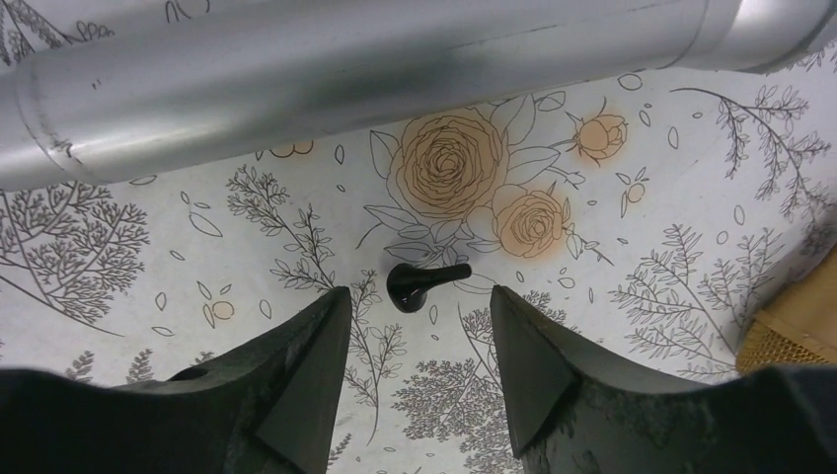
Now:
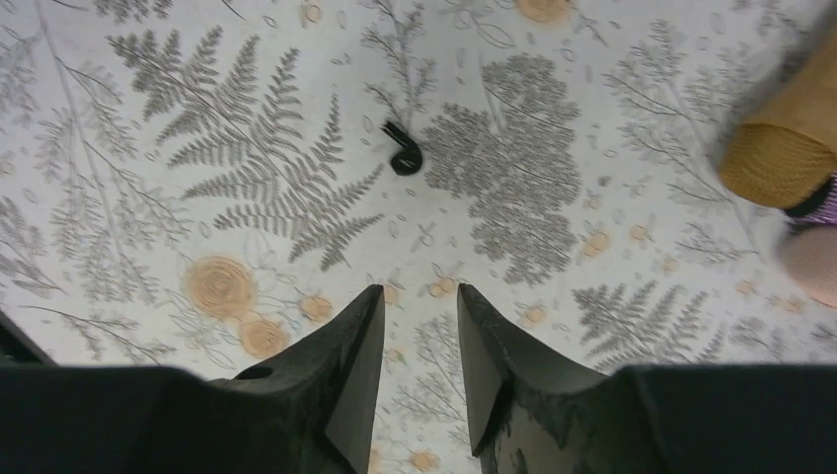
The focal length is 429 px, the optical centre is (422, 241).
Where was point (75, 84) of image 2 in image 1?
out of view
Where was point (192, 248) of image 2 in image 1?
out of view
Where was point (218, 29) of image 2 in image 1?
[90, 354]
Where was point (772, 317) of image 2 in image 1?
hidden
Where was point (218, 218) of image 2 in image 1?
out of view
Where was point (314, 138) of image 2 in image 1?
hidden
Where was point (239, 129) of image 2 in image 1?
hidden
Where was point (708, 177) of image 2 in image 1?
[720, 354]
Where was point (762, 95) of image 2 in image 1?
[783, 271]
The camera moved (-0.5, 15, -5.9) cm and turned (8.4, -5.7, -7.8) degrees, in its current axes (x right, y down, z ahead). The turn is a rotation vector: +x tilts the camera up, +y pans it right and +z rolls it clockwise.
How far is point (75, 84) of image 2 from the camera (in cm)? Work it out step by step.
In image 1: out of view, so can't triangulate
Depth ≈ 21.1 cm
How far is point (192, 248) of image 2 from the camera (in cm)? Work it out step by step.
In image 1: out of view, so can't triangulate
Depth ≈ 24.1 cm
